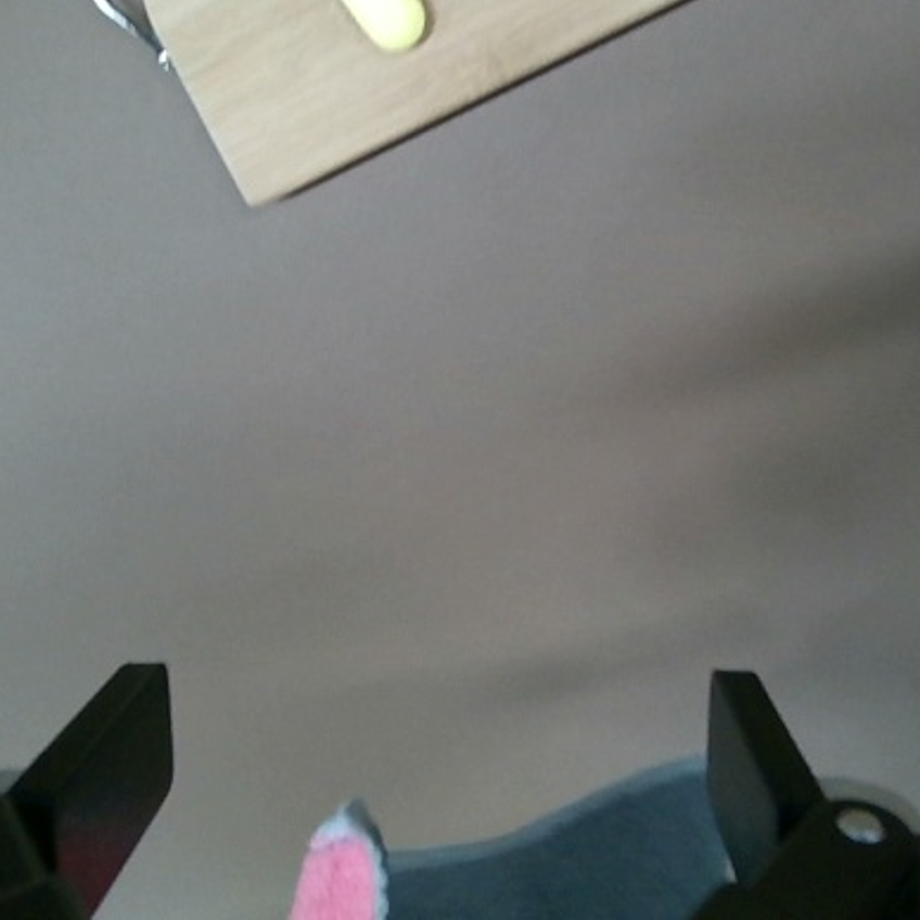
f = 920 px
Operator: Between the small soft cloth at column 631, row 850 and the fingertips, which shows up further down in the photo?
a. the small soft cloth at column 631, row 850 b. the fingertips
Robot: a
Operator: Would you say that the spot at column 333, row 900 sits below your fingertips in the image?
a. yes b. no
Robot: a
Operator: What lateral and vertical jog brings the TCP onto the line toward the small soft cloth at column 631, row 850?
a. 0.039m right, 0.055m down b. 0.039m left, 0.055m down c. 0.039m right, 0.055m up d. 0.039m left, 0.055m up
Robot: a
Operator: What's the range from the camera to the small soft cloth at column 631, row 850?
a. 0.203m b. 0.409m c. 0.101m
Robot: a
